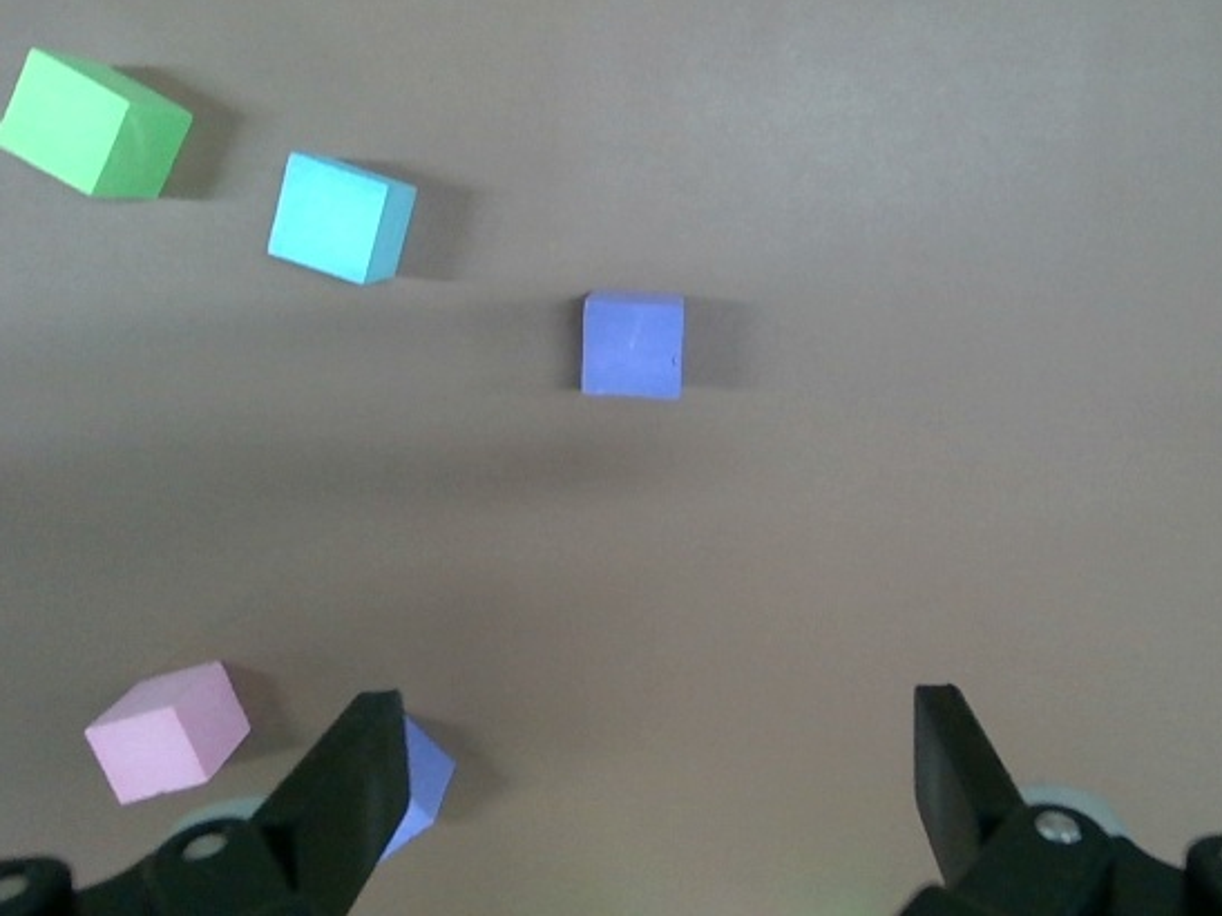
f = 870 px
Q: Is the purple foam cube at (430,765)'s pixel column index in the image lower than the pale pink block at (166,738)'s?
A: no
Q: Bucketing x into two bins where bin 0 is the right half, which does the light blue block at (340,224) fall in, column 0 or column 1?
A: column 1
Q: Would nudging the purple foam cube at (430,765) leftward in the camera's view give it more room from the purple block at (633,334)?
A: yes
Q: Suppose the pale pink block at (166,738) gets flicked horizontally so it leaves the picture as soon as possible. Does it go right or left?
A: left
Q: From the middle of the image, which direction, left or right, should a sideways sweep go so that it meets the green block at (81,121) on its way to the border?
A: left
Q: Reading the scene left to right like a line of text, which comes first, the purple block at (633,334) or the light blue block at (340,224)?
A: the light blue block
